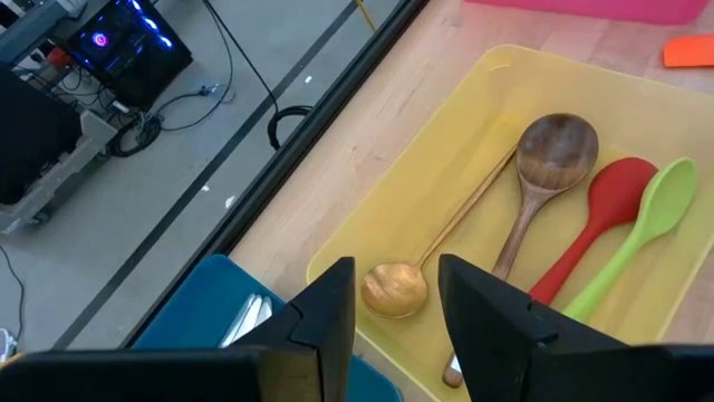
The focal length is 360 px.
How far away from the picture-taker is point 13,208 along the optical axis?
1.803 metres

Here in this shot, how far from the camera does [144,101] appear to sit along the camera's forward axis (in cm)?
214.7

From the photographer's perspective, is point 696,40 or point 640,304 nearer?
point 640,304

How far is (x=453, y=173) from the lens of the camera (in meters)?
0.331

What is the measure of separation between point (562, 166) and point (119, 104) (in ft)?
7.966

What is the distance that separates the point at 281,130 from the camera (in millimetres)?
1634

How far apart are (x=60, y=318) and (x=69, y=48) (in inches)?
51.30

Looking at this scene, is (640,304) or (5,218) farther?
(5,218)

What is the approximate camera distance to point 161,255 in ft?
5.117

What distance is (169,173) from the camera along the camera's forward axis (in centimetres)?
180.1

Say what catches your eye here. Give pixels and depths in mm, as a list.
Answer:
- yellow tray [447, 145]: 321 mm

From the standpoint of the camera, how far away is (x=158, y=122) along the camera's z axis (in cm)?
201.3

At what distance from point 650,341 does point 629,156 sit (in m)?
0.146

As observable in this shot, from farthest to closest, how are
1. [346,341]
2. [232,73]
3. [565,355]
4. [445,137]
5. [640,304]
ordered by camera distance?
1. [232,73]
2. [445,137]
3. [640,304]
4. [346,341]
5. [565,355]

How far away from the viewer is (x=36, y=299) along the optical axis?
1661 mm

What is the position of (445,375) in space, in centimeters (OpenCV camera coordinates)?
(6.0, 11.9, 25.1)

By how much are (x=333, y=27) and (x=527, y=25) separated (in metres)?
1.809

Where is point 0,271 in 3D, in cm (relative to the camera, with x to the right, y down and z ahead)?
(-183.3, 34.0, 182.6)
